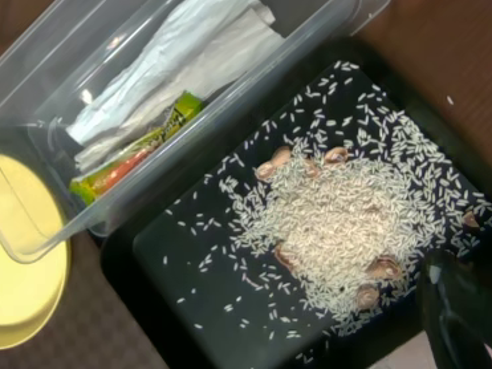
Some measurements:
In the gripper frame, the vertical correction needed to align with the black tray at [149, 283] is 8 in down.
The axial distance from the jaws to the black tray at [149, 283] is 8 in.
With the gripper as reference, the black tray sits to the left.
